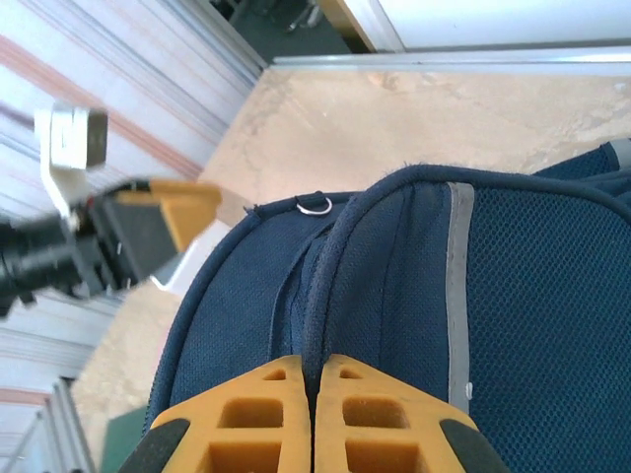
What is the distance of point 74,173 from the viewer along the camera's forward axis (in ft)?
0.929

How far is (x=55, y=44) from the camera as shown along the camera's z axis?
57.9cm

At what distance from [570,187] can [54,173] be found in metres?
0.302

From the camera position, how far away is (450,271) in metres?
0.112

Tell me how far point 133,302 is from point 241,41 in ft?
1.732

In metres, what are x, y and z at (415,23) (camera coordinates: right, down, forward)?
(0.144, -0.297, 0.542)

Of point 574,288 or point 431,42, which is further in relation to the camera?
point 431,42

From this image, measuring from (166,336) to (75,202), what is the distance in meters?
0.373

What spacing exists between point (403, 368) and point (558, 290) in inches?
2.09

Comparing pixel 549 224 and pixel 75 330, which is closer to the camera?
pixel 549 224

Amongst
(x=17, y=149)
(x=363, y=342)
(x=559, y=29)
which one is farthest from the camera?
(x=17, y=149)

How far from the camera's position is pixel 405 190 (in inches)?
4.21

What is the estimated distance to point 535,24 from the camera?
436mm

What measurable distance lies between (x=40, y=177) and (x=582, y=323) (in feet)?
2.412

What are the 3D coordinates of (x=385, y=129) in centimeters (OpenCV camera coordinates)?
(9.1, -13.3, 49.3)

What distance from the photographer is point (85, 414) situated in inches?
25.37

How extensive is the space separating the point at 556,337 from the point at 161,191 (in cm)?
31.0

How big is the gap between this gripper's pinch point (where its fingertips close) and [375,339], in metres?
0.019

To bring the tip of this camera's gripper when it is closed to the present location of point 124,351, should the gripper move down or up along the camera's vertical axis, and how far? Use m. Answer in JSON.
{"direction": "down", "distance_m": 0.163}

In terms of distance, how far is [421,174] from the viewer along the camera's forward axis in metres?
0.106

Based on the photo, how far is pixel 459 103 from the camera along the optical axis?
17.24 inches

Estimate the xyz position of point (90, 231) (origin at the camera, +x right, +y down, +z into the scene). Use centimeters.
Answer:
(-15.6, -0.2, 27.0)

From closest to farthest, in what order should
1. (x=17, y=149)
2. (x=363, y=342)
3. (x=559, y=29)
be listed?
(x=363, y=342) < (x=559, y=29) < (x=17, y=149)

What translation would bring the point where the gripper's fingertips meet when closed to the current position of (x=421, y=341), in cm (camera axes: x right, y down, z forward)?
(3.0, -0.4, 1.4)

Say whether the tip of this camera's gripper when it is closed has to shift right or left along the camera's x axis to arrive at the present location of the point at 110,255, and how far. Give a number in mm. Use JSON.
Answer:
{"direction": "left", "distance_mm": 139}

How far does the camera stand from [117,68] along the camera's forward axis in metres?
0.640

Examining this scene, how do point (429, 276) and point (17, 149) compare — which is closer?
point (429, 276)
